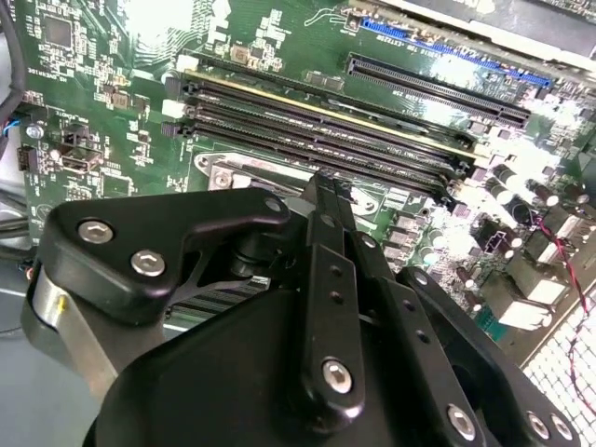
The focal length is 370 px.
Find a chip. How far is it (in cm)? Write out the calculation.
Location: (59, 30)
Opposite edges: (45, 31), (71, 31)
Size in the image = 71 - 45 = 26 px
Real size: about 1.2 cm
Depth = focal length * real size / size in the image = 370 * 1.2 / 26 = 17.1 cm
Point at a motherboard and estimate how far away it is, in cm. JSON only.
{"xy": [453, 132], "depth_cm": 18.2}
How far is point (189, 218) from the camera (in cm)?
8.9
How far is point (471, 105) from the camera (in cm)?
17.1
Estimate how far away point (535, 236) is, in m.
0.212
